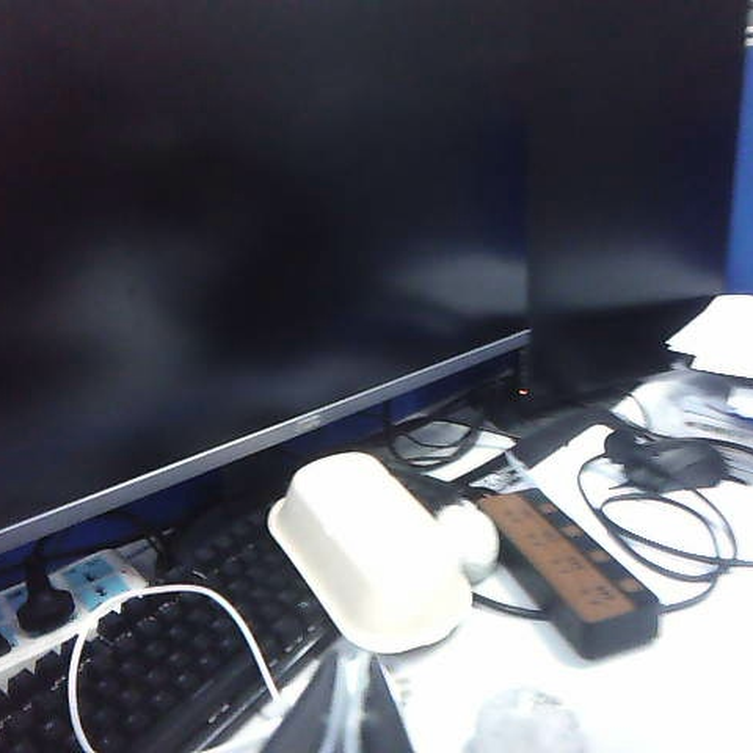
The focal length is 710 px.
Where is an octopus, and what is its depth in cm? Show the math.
Position in the image: (527, 725)
Endpoints: (477, 720), (578, 720)
Size in the image = 578 - 477 = 101 px
Physical size ≈ 6.0 cm
Distance from the camera = focal length · physical size / size in the image = 710 · 6.0 / 101 = 42.2 cm
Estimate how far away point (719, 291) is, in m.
0.952
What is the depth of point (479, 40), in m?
0.637
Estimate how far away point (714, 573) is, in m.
0.610
